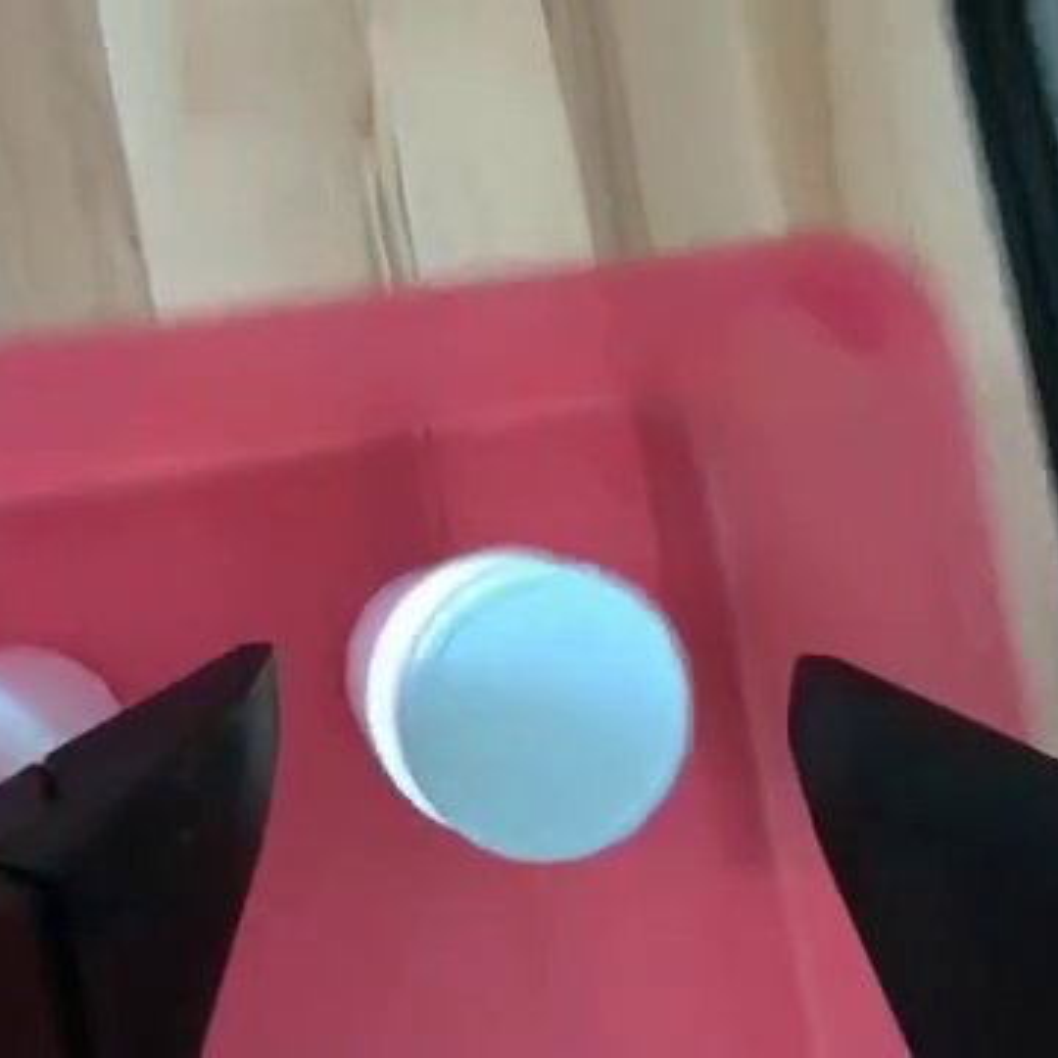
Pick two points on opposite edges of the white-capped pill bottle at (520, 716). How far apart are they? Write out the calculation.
Actual size ≈ 3.8 cm
Endpoints: (520, 548), (520, 862)
Size in the image = 862 - 548 = 314 px
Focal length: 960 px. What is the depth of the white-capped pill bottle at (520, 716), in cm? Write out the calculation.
Depth = focal length · actual size / size in the image = 960 · 3.8 / 314 = 11.6 cm
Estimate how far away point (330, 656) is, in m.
0.181
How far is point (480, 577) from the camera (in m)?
0.117
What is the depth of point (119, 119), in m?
0.181
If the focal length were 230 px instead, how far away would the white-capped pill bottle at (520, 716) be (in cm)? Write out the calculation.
Depth = focal length · actual size / size in the image = 230 · 3.8 / 314 = 2.8 cm
